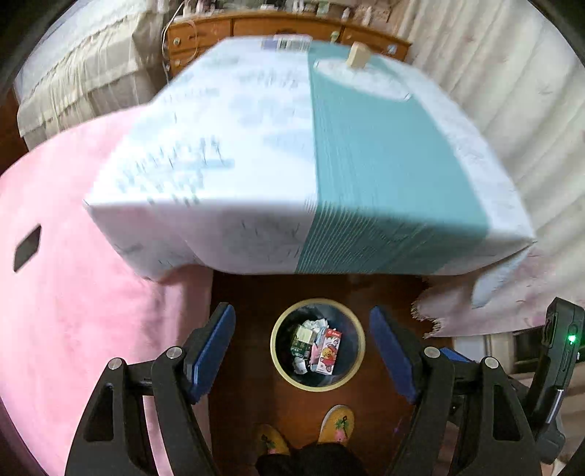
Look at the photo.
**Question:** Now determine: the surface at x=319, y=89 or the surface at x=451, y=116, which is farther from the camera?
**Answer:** The surface at x=451, y=116.

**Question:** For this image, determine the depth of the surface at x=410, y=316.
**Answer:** 904 mm.

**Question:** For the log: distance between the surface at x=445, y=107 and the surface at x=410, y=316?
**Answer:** 863 mm.

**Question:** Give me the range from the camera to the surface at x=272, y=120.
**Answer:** 285 mm.

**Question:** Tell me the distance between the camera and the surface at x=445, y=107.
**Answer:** 448 mm.

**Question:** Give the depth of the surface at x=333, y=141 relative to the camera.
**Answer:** 279 mm.

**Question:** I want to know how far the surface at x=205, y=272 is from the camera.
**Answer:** 444 mm.

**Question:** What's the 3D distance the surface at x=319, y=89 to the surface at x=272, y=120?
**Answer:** 150 mm.

